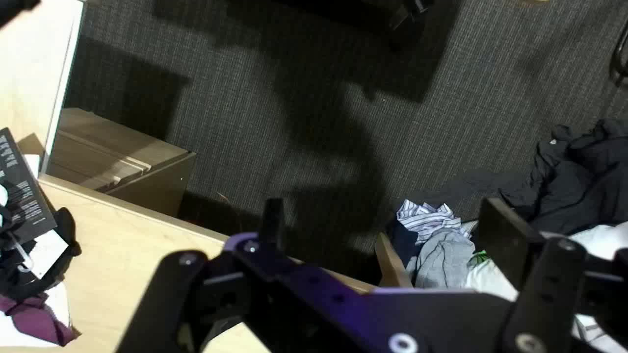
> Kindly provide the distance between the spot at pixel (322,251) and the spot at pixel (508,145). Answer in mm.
768
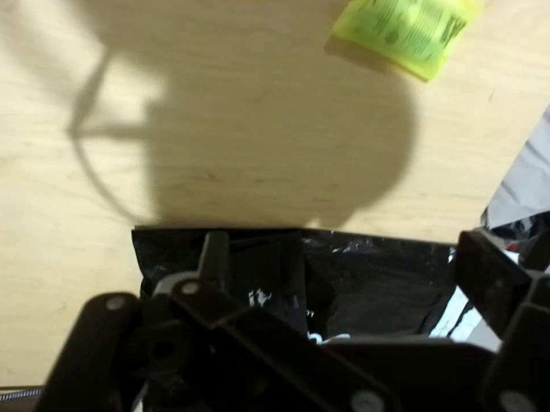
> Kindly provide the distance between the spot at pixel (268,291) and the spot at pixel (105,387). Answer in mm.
354
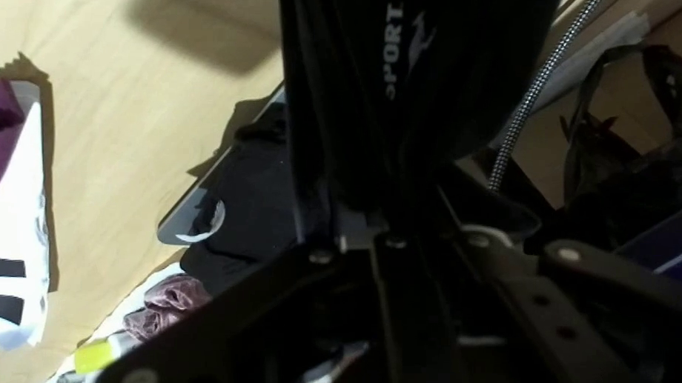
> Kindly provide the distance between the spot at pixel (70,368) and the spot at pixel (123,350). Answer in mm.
70
